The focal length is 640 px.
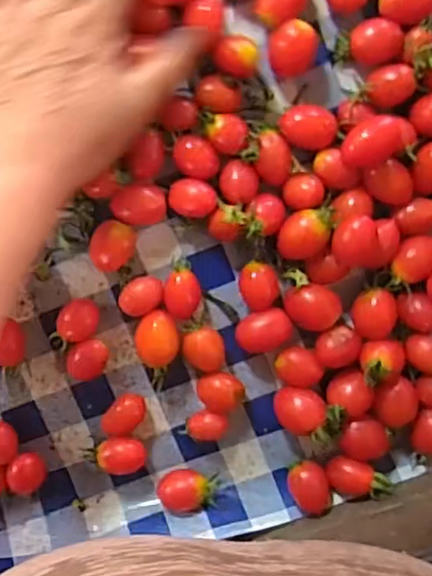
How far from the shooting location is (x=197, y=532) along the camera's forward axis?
1.288 ft

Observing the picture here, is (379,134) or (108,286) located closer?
(379,134)

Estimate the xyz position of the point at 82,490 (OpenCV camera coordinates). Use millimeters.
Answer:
(-87, 132, 414)

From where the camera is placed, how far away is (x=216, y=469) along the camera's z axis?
410mm

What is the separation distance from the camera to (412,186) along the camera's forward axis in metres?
0.372

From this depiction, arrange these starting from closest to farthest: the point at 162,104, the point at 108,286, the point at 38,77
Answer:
the point at 38,77
the point at 162,104
the point at 108,286

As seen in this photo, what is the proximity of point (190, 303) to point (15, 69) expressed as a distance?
0.159m

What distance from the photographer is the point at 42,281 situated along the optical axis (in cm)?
39.0

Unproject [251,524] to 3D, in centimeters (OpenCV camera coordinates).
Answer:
(2.1, 14.5, 39.5)

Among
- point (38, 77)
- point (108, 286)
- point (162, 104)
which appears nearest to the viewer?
point (38, 77)

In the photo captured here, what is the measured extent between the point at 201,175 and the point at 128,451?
17.4 cm

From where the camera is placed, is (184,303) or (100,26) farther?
(184,303)

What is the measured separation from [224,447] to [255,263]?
12.1cm

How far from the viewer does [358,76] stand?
0.377 metres

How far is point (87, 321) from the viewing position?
0.381m

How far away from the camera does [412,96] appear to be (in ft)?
1.219

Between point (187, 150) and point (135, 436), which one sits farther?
point (135, 436)

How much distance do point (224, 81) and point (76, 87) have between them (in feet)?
0.283

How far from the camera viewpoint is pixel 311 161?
1.227 ft

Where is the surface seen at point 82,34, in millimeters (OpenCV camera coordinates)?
(-67, -127, 319)

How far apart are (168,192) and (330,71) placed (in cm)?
11.6

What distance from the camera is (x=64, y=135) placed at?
0.312m

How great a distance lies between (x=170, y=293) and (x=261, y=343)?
0.204 ft
